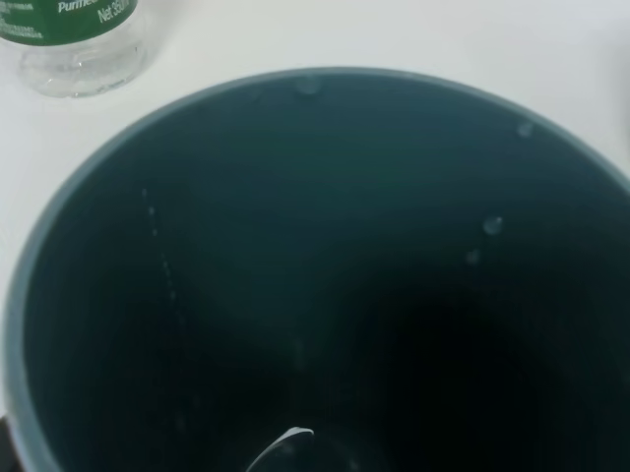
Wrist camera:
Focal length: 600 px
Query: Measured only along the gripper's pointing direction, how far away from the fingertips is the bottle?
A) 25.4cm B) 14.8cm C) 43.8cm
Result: B
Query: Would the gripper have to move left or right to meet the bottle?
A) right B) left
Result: B
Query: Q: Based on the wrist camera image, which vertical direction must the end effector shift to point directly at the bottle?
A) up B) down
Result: A
